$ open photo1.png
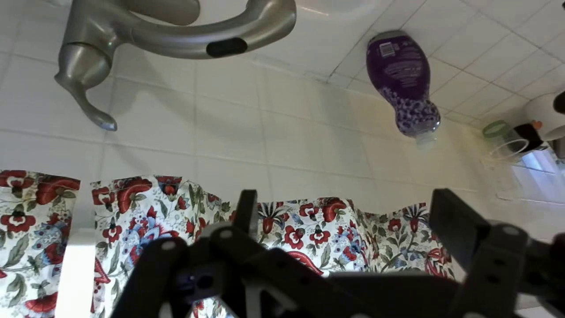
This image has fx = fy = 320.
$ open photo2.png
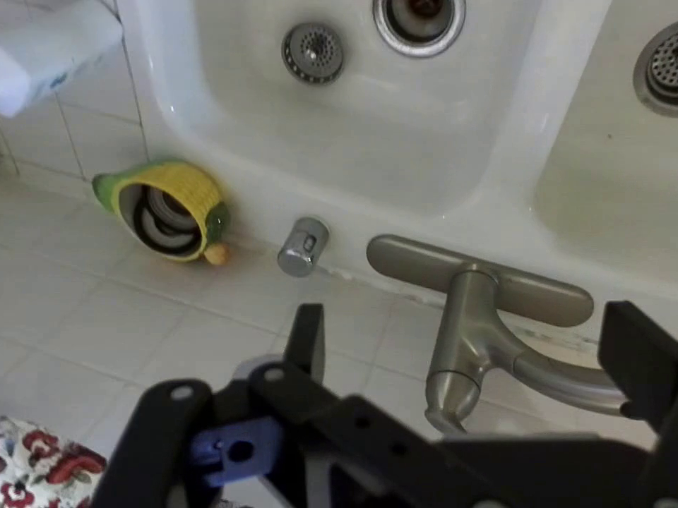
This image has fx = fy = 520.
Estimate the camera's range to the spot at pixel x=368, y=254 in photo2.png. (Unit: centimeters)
59.6
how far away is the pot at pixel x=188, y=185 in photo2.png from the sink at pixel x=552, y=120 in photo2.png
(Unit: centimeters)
37.3
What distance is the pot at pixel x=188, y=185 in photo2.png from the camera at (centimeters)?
57.2
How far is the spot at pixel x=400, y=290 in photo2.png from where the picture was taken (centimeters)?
62.4
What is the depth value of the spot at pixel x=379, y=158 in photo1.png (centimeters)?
65.9
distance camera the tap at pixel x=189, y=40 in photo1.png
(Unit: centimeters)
33.1
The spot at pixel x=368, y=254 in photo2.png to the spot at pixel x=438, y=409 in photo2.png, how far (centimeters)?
21.1
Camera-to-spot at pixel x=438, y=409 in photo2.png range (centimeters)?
44.2
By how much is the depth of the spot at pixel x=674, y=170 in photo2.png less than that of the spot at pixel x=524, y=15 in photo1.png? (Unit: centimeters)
12.7
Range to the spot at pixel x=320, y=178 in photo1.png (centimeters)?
54.9
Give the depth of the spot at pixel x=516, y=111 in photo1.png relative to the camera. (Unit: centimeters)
88.1
